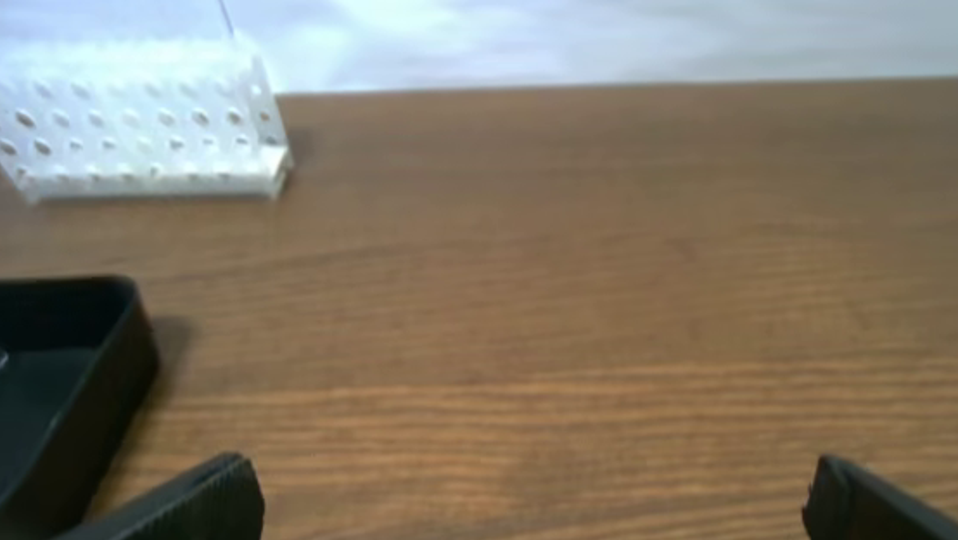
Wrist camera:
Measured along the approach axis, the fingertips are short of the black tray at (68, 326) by 6 inches.
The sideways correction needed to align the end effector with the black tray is 10 inches left.
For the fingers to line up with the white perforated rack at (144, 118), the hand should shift 11 inches left.
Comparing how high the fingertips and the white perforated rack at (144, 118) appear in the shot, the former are lower.
